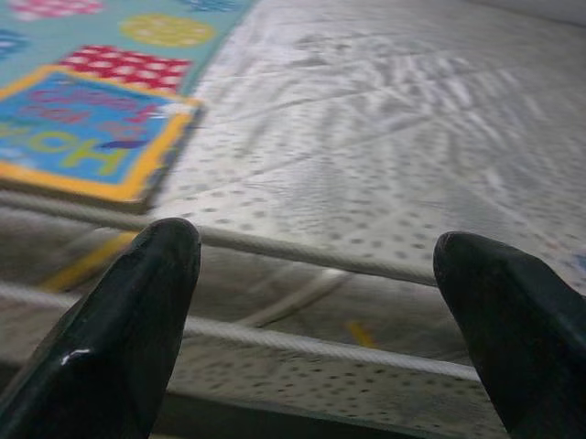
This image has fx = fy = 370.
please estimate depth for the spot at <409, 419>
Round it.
It's roughly 0.36 m from the lens.
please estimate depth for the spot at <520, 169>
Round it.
It's roughly 0.43 m from the lens.
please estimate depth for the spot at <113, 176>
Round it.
It's roughly 0.28 m from the lens.
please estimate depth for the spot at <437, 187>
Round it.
It's roughly 0.37 m from the lens.
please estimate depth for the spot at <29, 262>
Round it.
It's roughly 0.27 m from the lens.
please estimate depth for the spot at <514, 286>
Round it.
It's roughly 0.07 m from the lens.
